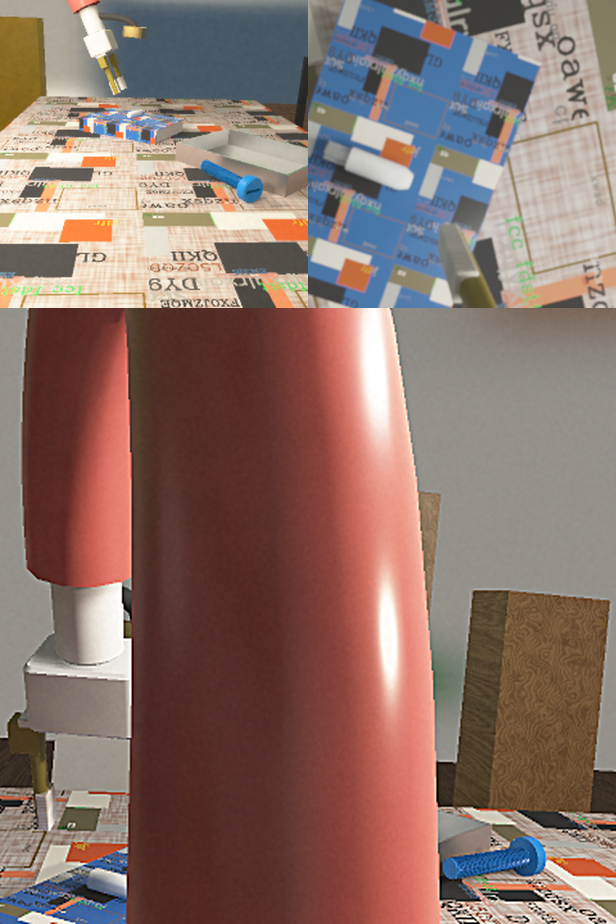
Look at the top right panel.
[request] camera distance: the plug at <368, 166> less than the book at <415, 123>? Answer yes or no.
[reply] yes
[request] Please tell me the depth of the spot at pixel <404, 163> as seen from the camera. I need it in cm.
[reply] The camera is 16.8 cm from the spot at pixel <404, 163>.
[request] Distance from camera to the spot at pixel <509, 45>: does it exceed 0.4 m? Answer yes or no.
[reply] no
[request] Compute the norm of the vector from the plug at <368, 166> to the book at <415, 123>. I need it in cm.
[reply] Around 4.4 cm.
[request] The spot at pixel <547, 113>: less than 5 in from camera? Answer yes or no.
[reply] no
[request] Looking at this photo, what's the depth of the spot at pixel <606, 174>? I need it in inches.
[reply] Around 9.7 in.
